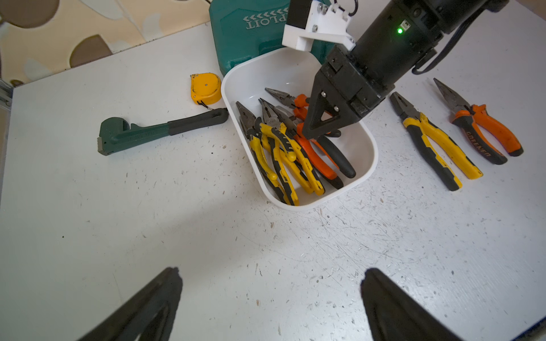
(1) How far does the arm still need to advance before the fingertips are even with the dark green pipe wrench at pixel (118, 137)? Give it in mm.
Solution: 254
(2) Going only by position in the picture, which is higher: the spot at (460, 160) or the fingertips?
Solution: the spot at (460, 160)
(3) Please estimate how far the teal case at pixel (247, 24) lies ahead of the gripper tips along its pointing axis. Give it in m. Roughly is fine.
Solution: 0.38
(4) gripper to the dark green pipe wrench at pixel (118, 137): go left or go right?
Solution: left
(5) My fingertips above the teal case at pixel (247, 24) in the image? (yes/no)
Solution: no
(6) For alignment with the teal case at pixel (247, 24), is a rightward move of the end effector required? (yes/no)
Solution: no
